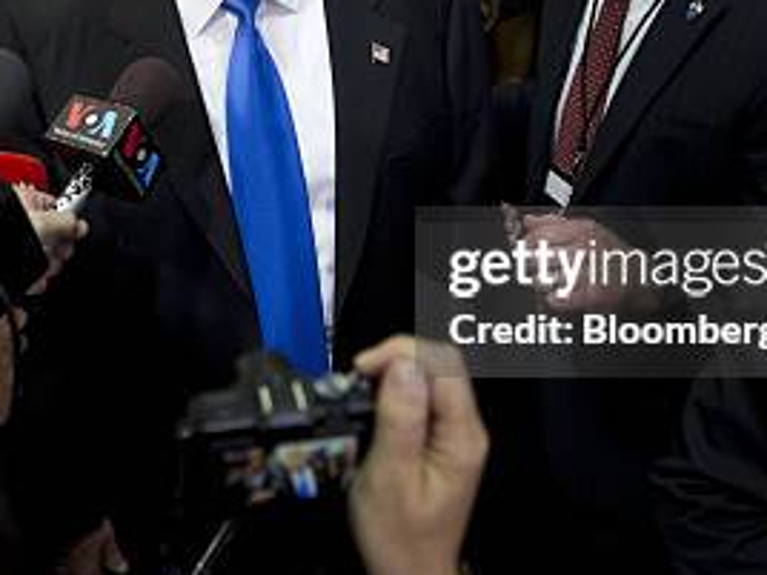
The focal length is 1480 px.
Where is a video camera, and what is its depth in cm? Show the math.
Position in the image: (273, 436)
Endpoints: (184, 464), (370, 407)
Apparent span = sqrt((370 - 184)^2 + (464 - 407)^2) = 195 px
Real span ≈ 10.3 cm
Depth = focal length * real span / apparent span = 1480 * 10.3 / 195 = 78.2 cm
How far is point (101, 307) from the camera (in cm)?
137.6
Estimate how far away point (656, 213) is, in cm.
145.4
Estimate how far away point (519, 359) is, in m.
1.559
